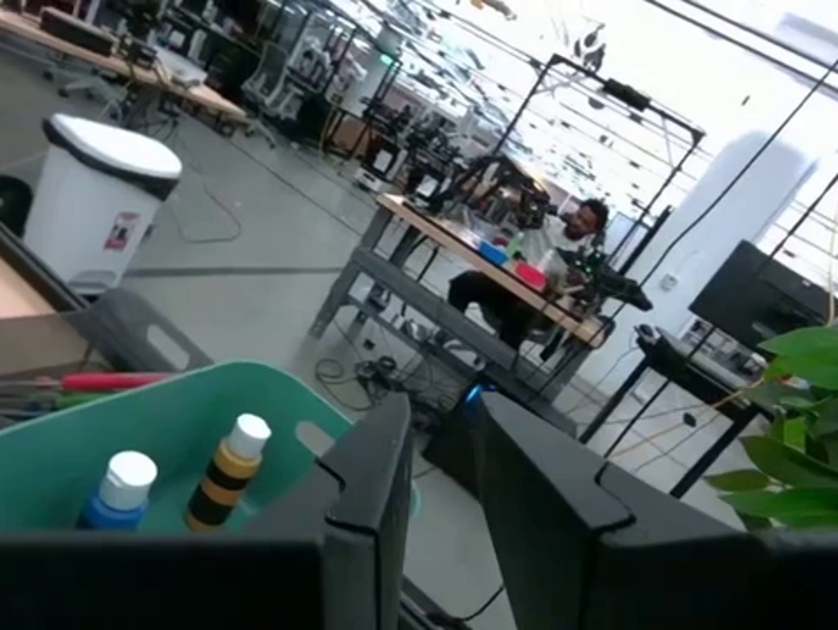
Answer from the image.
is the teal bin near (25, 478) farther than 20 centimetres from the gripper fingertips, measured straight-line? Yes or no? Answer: Yes
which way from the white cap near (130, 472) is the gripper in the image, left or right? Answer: Right
